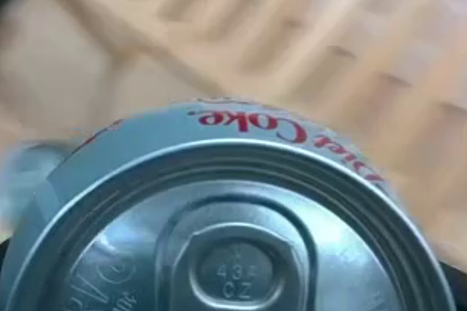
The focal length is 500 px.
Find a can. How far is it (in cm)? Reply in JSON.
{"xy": [226, 310], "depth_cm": 7.0}
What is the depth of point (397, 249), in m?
0.071
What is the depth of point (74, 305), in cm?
7.1
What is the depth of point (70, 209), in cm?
7.1
